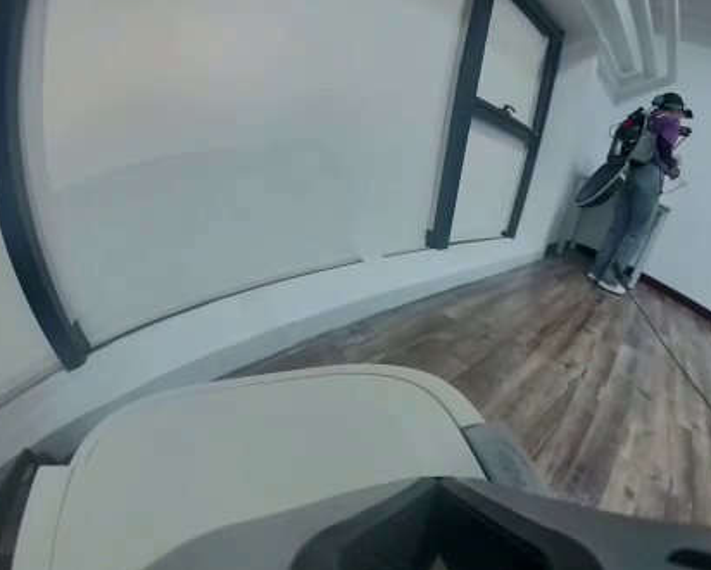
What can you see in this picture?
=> A room with pale walls, dark-framed windows and a wood-look floor, with a rounded off-white object in the foreground and a person in a cap standing by a small table at the right.
what's the real distance the surface at column 541, row 147 to the person located at column 637, row 187
In m, please. No need to be exact.
=> Roughly 0.8 m
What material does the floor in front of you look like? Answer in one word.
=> Wood
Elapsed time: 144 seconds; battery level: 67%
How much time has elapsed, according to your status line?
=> 144 seconds have elapsed.
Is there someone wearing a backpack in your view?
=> Yes, there is.
